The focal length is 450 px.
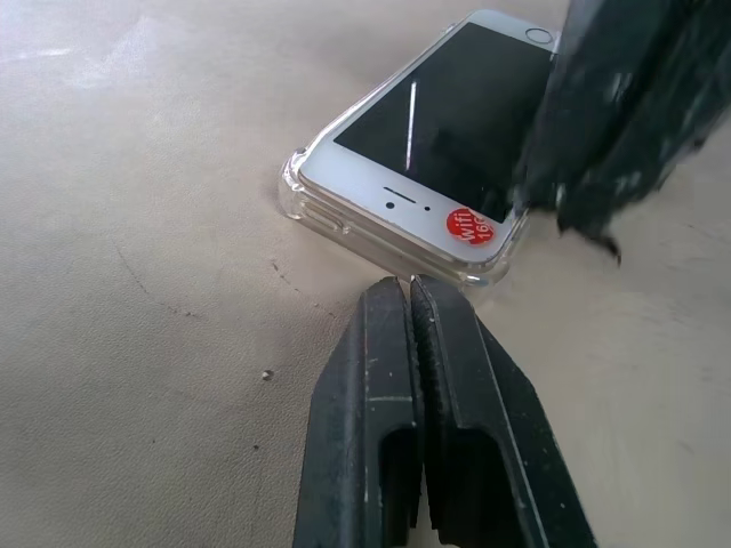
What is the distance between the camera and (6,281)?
0.097 m

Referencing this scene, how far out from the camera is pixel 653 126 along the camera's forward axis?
7.0 cm

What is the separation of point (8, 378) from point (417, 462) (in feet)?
0.263

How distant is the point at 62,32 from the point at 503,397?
18.3 cm

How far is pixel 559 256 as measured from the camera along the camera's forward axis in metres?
0.121

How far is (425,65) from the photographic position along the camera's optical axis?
143 mm

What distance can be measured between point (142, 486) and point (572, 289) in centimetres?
10.5

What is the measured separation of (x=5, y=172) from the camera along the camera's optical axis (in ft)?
0.376

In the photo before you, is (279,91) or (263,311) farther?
(279,91)

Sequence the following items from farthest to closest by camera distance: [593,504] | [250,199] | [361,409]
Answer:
1. [250,199]
2. [593,504]
3. [361,409]

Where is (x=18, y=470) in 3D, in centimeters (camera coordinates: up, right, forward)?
(-3.4, -6.0, 7.7)

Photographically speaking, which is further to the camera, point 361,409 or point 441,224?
point 441,224

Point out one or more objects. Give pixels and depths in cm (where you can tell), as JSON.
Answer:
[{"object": "clear plastic phone case", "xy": [299, 190]}, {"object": "white smartphone", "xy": [458, 126], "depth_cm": 12.9}]

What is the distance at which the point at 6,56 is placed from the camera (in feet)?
0.466

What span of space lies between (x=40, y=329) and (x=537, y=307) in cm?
11.2

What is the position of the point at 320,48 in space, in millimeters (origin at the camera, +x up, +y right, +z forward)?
(84, -17, 166)

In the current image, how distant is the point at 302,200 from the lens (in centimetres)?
11.0

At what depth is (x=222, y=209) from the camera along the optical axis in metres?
0.117
